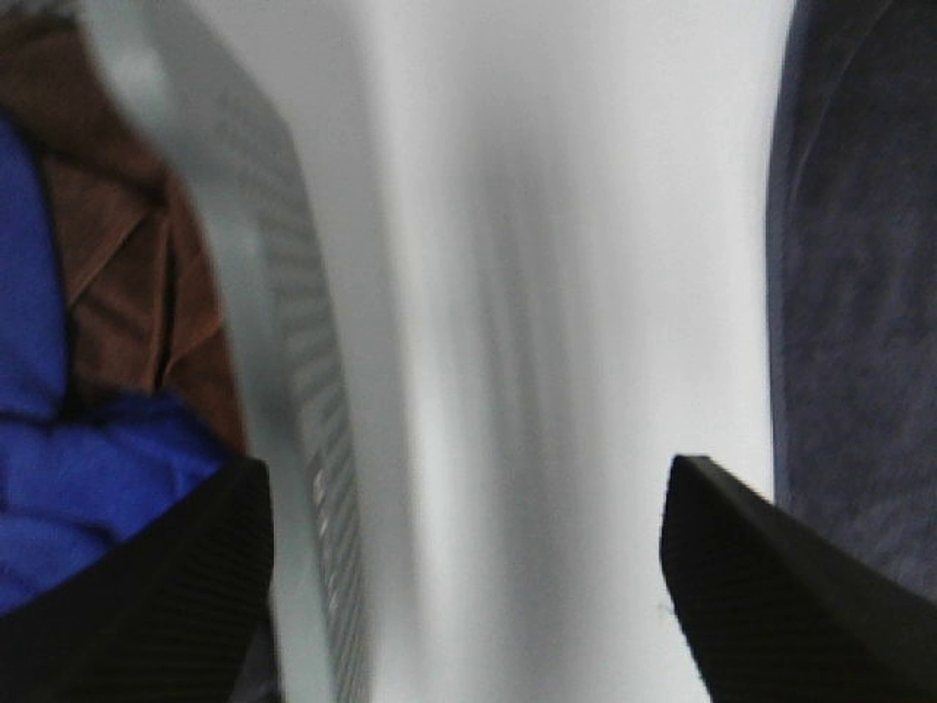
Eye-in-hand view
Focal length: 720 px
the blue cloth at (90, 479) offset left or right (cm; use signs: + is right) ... -11.9
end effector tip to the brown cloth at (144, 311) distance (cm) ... 17.8
